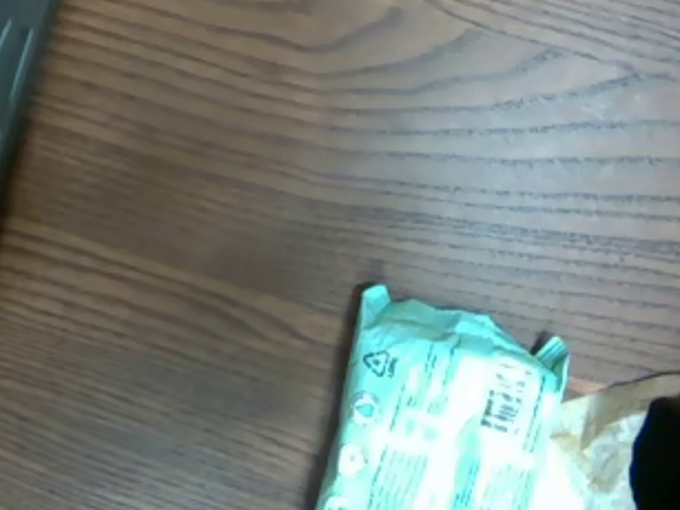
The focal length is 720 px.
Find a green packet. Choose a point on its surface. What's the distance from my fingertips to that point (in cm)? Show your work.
Where the fingertips would meet: pixel (272, 431), depth ≈ 9.5 cm
Green packet: pixel (450, 398), depth ≈ 25.8 cm
Forward = object depth - fingertip depth = 25.8 - 9.5 = 16.3 cm
Right of the fingertips ≈ 6.3 cm
Down from the fingertips ≈ 4.6 cm
Straight-line distance = sqrt(forward^2 + right^2 + down^2) = sqrt(16.3^2 + 6.3^2 + 4.6^2) = 18.1 cm
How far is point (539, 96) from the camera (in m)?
0.28
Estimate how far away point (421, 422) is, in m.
0.26
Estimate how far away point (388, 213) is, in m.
0.28
